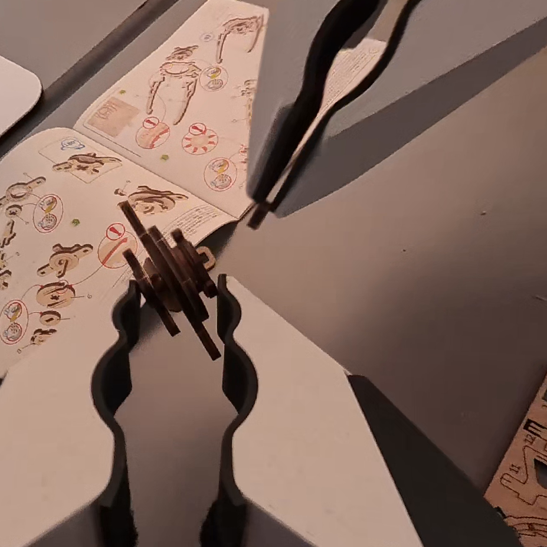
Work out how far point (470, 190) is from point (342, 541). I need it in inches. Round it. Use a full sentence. Point (470, 190) and point (342, 541) sit about 9 in from each other.
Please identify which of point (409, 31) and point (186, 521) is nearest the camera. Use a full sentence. Depth-wise, of point (409, 31) and point (186, 521), the nearer is point (409, 31).
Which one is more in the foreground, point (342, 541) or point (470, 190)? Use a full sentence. Of point (342, 541) and point (470, 190), the shallower in depth is point (342, 541).
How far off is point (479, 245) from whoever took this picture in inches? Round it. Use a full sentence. From the look of it, point (479, 245) is 10 in from the camera.
